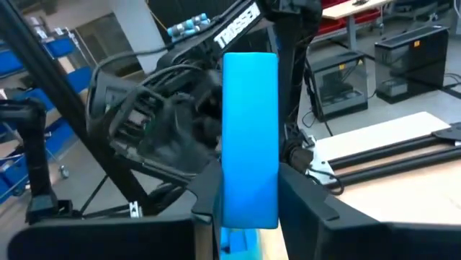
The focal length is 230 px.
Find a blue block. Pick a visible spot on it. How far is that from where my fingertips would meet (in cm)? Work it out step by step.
Where the fingertips would meet: pixel (254, 170), depth ≈ 10.9 cm
Blue block: pixel (250, 84), depth ≈ 9.7 cm
Ahead = object depth − fingertip depth = 9.7 − 10.9 = -1.2 cm
Right of the fingertips ≈ -0.3 cm
Down from the fingertips ≈ -3.8 cm
Total distance = √(ahead² + right² + down²) = √((-1.2)² + (-0.3)² + (-3.8)²) = 4.0 cm
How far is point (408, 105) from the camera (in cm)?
199.2
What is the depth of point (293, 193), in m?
0.077
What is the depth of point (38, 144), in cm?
54.8
